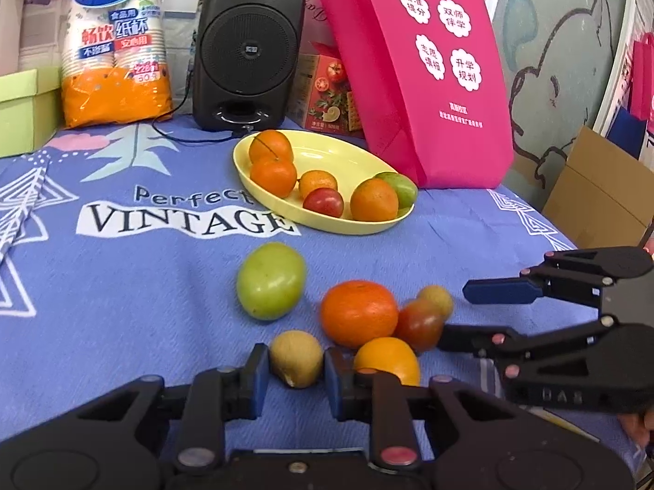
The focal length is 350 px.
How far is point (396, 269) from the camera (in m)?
0.269
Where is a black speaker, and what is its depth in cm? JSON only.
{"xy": [248, 40], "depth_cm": 35.8}
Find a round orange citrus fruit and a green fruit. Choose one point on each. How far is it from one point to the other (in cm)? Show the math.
Round orange citrus fruit: at (358, 312), depth ≈ 17.4 cm
Green fruit: at (271, 277), depth ≈ 18.8 cm
Offset across the image ≈ 4.9 cm
Depth offset = 18.8 - 17.4 = 1.4 cm
Straight-line distance = √(offset across the image² + depth offset²) = √(4.9² + 1.4²) = 5.1 cm
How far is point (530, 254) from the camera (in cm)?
35.5
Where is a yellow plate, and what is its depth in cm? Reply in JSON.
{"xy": [325, 149], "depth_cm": 42.0}
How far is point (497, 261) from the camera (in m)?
0.320
